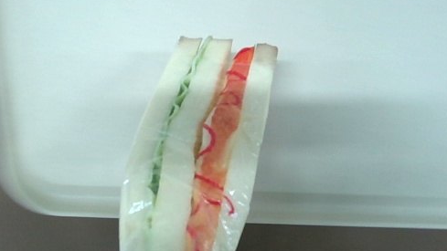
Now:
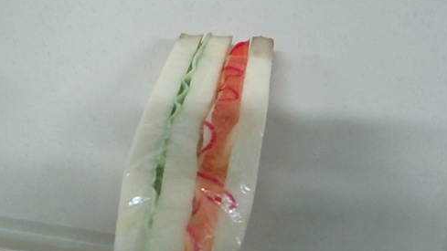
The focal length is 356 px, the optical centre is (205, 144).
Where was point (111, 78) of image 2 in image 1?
[239, 40]
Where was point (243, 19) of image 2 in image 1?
out of view
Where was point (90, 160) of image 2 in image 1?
hidden
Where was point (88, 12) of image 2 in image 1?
out of view
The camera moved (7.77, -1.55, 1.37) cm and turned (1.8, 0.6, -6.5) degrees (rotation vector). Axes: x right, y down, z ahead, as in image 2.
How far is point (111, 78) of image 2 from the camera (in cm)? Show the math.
Match in image 1: (239, 40)
Lens distortion: small
Without the rotation = (239, 40) rotated by (-1.8, -0.6, 6.5) degrees = (246, 56)
Disparity in x = 246 − 111 = 135 px
Pixels from centre = 246 − 205 = 41 px
Depth = (focal length × move right − pixels from centre × move ahead) / disparity = (356 × 7.77 − 41 × 1.37) / 135 = (2766.12 − 56.17) / 135 = 2709.95 / 135 = 20.1 cm
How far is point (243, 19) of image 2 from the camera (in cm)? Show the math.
Match in image 1: out of view, so can't triangulate
Depth ≈ 18.7 cm
